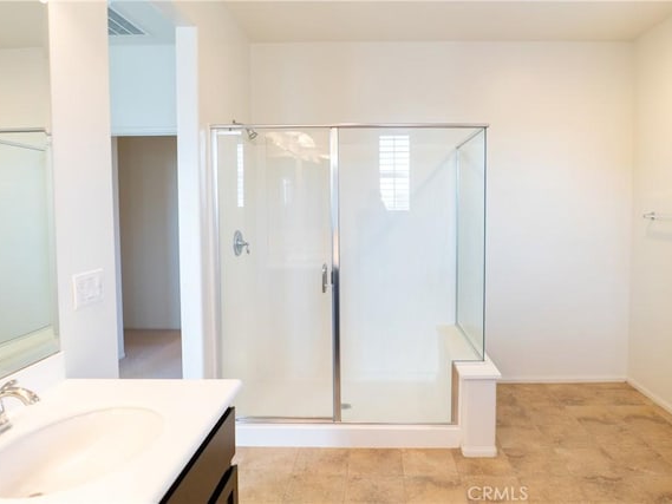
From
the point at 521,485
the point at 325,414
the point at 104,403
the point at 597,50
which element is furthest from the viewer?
the point at 597,50

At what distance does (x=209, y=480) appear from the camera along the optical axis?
114 cm

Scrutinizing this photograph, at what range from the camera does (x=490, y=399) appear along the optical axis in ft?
8.22

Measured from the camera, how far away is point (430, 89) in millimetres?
3528

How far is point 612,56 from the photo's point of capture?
346cm

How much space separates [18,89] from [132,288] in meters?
4.27

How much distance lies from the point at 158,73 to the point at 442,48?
214 cm

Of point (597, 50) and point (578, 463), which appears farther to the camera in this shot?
point (597, 50)

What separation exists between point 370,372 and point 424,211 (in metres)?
1.29

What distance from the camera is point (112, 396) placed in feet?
4.21

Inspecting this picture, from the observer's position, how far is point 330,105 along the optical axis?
141 inches

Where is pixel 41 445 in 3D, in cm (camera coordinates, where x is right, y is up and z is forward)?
(-72, -47, 111)

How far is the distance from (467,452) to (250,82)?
2.95 m

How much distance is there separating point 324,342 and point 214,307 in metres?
1.10

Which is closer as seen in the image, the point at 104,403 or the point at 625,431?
the point at 104,403

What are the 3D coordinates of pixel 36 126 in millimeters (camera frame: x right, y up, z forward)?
(-861, 359, 1310)

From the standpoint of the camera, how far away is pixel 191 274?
8.21 feet

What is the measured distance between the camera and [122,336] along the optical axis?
4.28 meters

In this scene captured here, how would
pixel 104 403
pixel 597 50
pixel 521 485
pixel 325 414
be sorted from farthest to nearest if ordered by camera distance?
pixel 597 50 > pixel 325 414 > pixel 521 485 > pixel 104 403

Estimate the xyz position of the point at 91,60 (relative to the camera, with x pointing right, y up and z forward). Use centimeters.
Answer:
(-82, 64, 154)

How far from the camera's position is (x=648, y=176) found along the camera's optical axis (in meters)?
3.31

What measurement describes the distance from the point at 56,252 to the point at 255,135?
1.91 m
